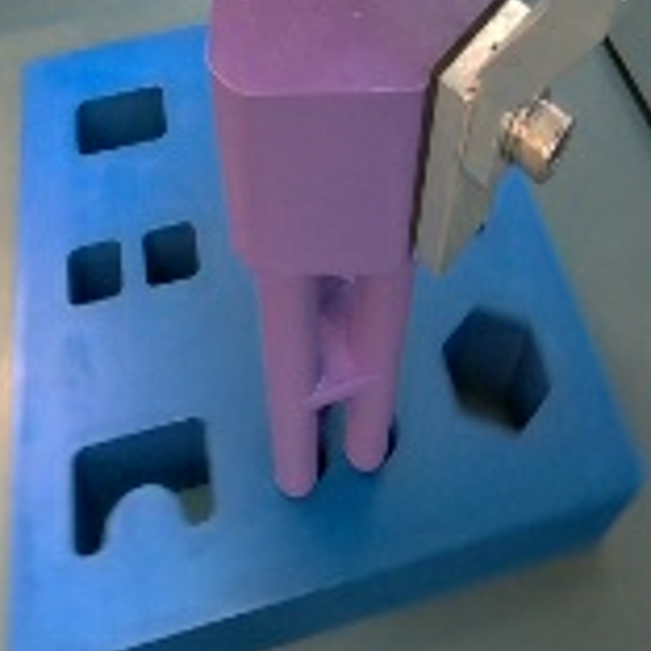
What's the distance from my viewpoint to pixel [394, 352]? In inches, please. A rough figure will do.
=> about 7 in
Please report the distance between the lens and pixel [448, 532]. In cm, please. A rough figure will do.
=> about 24 cm
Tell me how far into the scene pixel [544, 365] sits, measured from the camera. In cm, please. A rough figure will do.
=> about 26 cm
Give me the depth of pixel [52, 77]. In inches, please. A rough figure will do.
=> about 13 in
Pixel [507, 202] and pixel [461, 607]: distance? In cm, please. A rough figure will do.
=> about 13 cm
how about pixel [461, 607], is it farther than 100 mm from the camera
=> yes
